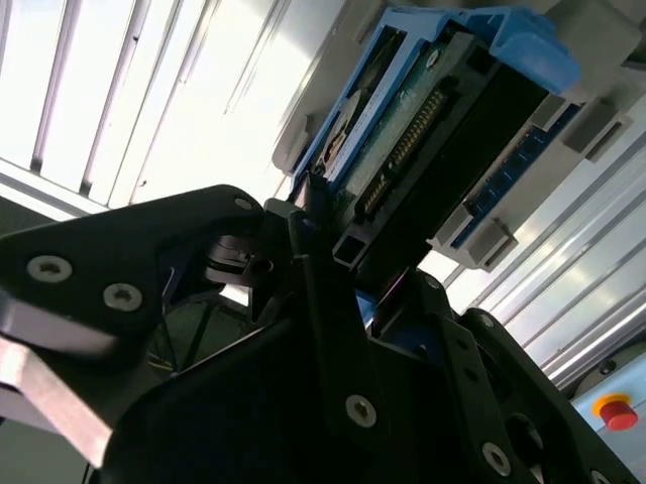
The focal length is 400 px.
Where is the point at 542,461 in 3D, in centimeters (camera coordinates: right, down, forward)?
(4.8, 4.8, 8.5)

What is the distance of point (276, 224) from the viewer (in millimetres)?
116

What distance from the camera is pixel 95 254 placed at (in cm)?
7.2

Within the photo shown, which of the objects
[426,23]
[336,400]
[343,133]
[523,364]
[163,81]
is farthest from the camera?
[163,81]

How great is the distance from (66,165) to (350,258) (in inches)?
11.95

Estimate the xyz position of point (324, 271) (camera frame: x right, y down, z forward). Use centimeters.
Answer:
(0.1, 0.7, 9.4)

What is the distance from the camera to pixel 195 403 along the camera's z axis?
0.061 m

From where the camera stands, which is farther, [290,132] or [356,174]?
[290,132]

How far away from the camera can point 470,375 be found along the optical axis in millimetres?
86

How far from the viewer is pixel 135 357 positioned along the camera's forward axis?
66 millimetres

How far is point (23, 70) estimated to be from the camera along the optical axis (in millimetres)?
287

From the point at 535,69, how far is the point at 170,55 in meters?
0.261

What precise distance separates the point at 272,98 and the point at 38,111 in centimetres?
17.9

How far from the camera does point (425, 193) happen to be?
112mm

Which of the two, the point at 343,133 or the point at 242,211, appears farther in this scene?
the point at 343,133

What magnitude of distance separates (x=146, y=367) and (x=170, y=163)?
283mm

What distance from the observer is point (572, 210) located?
33.5 cm

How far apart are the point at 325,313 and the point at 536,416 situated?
0.058 metres

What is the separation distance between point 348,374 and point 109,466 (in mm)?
38

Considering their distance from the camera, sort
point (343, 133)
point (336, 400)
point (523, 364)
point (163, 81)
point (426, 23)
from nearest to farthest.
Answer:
point (336, 400)
point (523, 364)
point (426, 23)
point (343, 133)
point (163, 81)

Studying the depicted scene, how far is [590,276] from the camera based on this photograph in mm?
368

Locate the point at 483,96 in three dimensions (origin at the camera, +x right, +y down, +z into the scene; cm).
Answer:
(4.1, -3.6, 10.0)

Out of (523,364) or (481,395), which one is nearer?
(481,395)
